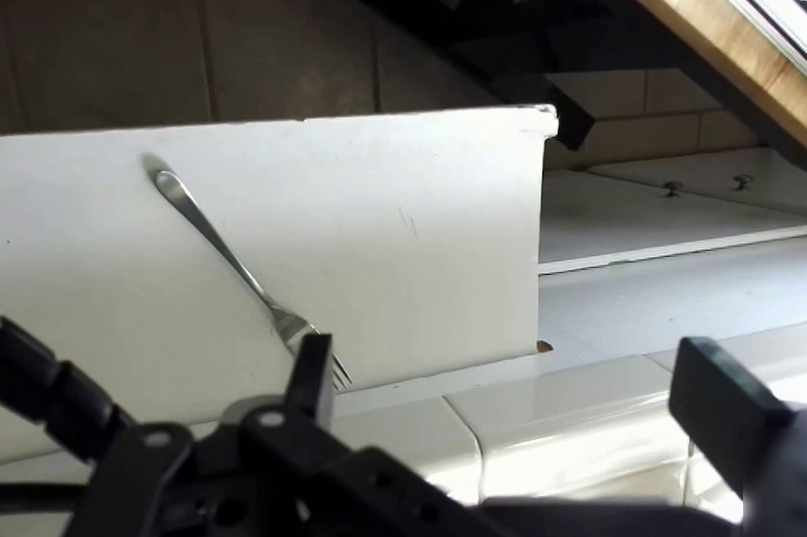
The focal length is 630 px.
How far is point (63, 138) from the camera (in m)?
0.34
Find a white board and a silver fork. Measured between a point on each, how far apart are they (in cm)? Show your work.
White board: pixel (373, 209), depth ≈ 41.4 cm
Silver fork: pixel (181, 200), depth ≈ 37.2 cm
Gap across the image ≈ 11.2 cm
Depth gap = 41.4 − 37.2 = 4.2 cm
Straight-line distance = √(gap across the image² + depth gap²) = √(11.2² + 4.2²) = 12.0 cm
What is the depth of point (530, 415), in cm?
40.1
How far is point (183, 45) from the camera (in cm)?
107.7
